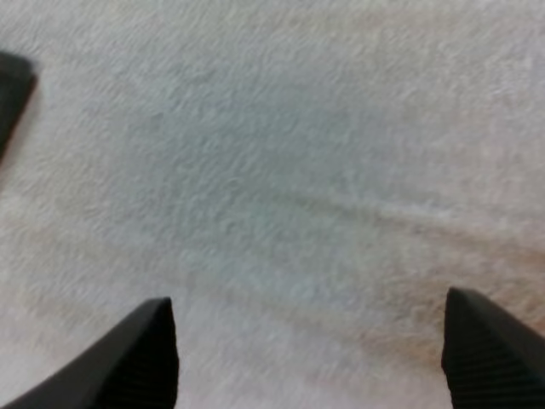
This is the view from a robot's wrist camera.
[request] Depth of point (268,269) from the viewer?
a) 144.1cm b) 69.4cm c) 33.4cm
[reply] c) 33.4cm
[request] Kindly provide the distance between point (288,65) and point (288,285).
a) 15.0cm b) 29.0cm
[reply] a) 15.0cm
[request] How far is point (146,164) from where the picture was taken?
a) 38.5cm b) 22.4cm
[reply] a) 38.5cm
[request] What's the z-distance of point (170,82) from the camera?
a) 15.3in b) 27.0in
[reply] a) 15.3in
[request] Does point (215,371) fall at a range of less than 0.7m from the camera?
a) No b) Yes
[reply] b) Yes
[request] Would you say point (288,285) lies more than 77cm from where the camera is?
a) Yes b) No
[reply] b) No
